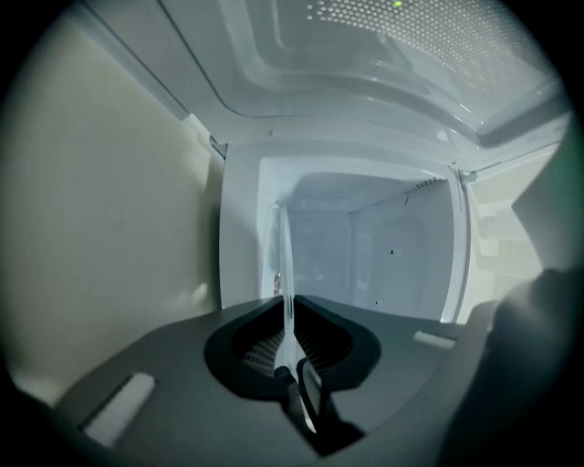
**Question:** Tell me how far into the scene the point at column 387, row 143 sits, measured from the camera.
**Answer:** 7.3 cm

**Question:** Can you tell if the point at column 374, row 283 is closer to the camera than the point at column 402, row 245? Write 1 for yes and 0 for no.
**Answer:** 0

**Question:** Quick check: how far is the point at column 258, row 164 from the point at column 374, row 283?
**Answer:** 29.7 cm

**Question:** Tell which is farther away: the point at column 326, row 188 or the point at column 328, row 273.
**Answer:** The point at column 328, row 273

